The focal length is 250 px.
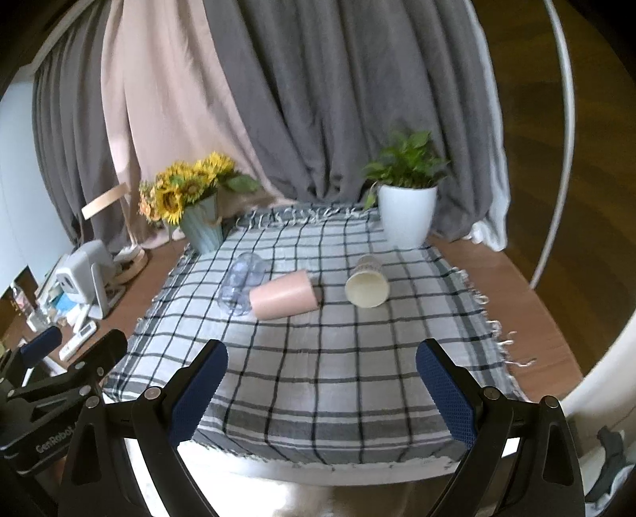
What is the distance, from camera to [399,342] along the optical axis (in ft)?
1.162

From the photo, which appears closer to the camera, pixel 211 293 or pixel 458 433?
pixel 458 433

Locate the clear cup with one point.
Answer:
(241, 288)

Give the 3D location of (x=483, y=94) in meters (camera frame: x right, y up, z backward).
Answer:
(0.375, 0.413, -0.355)

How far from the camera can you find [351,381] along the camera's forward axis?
1.022 feet

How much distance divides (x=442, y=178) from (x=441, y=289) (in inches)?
11.54

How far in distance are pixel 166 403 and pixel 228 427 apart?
0.889 feet

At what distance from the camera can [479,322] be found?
0.352 m

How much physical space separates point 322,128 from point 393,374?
60.3cm

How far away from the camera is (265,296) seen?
1.303ft

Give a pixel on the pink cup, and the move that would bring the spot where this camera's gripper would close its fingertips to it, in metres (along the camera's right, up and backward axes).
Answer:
(284,294), offset (-0.061, 0.001, -0.265)

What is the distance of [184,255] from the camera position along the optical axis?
67.1 cm

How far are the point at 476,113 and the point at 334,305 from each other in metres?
0.525

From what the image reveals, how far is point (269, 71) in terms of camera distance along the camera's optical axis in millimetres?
462

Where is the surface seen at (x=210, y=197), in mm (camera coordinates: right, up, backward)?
(-295, 199, -582)

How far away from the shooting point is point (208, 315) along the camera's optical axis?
1.476 feet

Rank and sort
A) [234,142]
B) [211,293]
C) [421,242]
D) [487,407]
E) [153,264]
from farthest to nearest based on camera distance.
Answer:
[153,264]
[234,142]
[421,242]
[211,293]
[487,407]

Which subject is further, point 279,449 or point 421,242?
point 421,242

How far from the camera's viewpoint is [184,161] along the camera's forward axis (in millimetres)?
620
